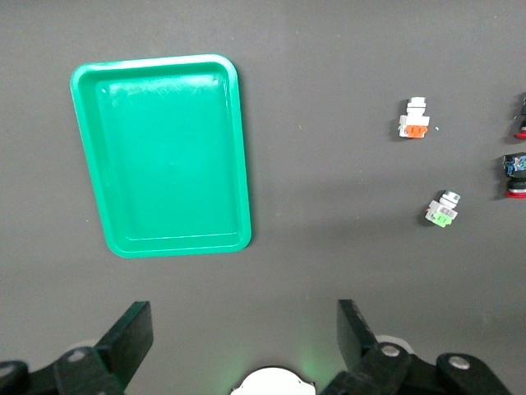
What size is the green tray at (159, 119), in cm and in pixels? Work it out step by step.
Physical size ≈ 33.1 cm
Opposite edges: (152, 59), (169, 255)
Apparent size = sqrt((169 - 152)^2 + (255 - 59)^2) = 197 px
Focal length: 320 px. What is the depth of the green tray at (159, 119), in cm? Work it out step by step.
Depth = focal length * physical size / apparent size = 320 * 33.1 / 197 = 53.8 cm
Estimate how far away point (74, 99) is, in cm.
49.9
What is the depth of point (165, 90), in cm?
52.2
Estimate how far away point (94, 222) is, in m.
0.593
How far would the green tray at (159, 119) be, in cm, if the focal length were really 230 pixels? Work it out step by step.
Depth = focal length * physical size / apparent size = 230 * 33.1 / 197 = 38.6 cm
